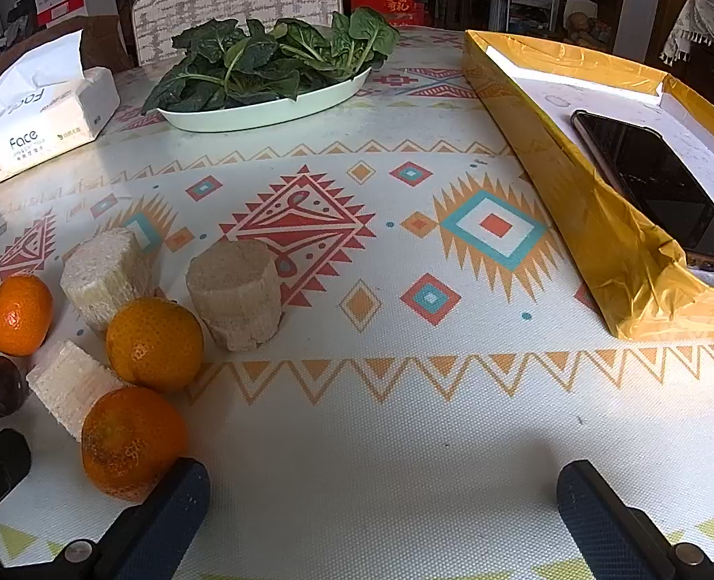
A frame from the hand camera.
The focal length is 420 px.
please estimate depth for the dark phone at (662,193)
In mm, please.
About 182mm from the camera.
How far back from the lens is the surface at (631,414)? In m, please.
The camera is 0.113m from the surface at (631,414).
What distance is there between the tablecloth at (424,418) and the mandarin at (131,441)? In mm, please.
That's roughly 83mm.
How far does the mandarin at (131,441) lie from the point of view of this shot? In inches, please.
I'd estimate 3.5in.
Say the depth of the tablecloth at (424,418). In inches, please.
It's 4.7in away.
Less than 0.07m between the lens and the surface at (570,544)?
No.
